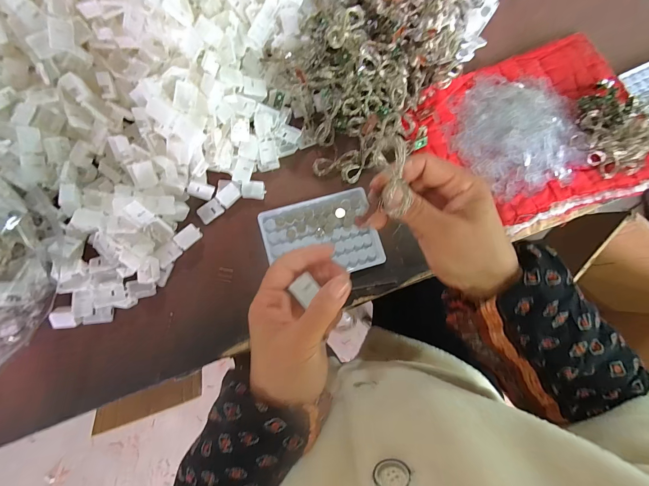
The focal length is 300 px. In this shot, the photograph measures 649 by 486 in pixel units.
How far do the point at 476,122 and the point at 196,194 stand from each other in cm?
35.6

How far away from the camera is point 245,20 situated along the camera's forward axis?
33.7 cm

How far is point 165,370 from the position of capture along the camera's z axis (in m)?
0.33

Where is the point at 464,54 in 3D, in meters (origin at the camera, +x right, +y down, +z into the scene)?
(0.188, -0.254, 0.409)

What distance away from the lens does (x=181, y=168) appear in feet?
1.09

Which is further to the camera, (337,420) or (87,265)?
(87,265)

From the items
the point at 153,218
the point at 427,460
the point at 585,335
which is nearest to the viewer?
the point at 427,460

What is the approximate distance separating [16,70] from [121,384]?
13.82 inches

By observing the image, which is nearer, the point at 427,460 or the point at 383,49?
the point at 427,460

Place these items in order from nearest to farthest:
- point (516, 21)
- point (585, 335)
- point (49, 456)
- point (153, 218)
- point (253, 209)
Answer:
point (585, 335) < point (153, 218) < point (253, 209) < point (516, 21) < point (49, 456)

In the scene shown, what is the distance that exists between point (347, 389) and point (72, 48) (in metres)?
0.44

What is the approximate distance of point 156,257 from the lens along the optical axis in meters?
0.33

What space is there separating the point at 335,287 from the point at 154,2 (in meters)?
0.31

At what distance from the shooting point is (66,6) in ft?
0.98

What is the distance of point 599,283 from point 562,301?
73.3cm

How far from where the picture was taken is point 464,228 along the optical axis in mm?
216

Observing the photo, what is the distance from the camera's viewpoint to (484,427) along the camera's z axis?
20.8cm

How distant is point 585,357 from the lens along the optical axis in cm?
23.7

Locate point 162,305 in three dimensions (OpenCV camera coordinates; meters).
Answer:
(-0.182, 0.070, 0.341)

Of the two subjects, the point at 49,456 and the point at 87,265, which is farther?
the point at 49,456

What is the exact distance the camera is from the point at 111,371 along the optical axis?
1.060 feet

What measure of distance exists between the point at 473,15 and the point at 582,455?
1.617 feet

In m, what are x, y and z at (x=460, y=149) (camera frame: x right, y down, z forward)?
(0.171, -0.118, 0.381)
